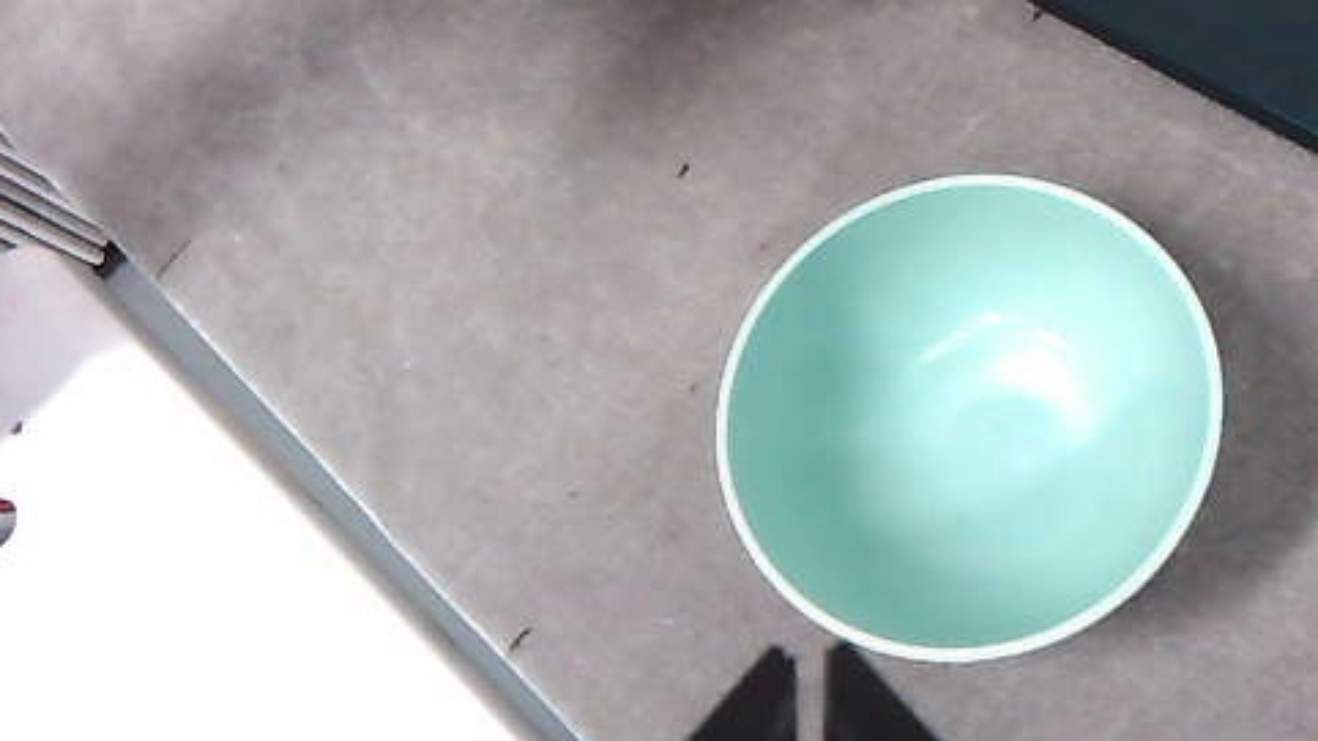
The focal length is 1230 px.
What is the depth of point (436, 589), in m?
0.385
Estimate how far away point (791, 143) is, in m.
0.393
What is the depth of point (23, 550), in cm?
44.7
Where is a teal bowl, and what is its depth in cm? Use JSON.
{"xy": [966, 414], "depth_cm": 34.1}
